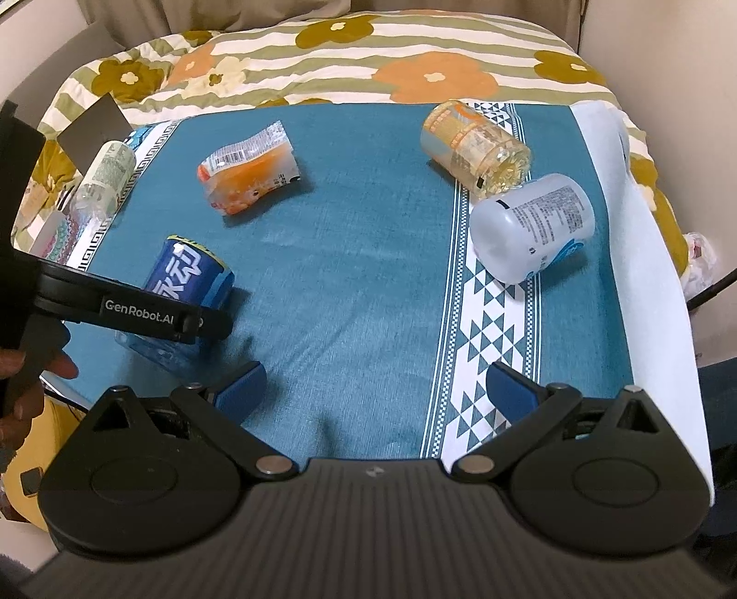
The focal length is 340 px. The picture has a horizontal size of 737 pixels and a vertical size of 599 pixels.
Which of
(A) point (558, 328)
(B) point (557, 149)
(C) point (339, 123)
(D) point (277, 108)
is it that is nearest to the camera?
(A) point (558, 328)

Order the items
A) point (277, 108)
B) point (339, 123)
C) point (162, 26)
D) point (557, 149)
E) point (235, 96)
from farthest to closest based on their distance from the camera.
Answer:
point (162, 26)
point (235, 96)
point (277, 108)
point (339, 123)
point (557, 149)

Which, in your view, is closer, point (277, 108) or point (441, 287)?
point (441, 287)

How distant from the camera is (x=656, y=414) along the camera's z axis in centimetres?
6.1

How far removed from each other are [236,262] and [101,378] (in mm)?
172

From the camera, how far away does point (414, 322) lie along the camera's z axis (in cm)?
22.7

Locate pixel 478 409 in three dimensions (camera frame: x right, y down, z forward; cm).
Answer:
(6.4, 7.8, 19.5)

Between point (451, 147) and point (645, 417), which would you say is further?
point (451, 147)

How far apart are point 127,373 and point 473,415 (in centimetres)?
27.2

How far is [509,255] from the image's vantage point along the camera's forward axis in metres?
0.197

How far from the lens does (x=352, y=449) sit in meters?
0.191

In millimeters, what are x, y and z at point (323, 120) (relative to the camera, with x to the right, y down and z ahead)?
(-57, -181, 351)

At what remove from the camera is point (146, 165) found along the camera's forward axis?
1.210 feet

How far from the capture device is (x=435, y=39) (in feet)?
2.548

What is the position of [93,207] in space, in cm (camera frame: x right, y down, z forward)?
(-33.3, -9.0, 29.9)

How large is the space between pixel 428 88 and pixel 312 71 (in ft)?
1.061

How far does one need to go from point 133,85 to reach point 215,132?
101.9 centimetres

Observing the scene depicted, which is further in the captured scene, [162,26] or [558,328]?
[162,26]

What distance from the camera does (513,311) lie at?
0.222 meters

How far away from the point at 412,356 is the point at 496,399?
0.309 ft

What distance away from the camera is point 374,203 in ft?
0.920

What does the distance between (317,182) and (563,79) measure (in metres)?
0.730

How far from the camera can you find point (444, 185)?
0.284 meters
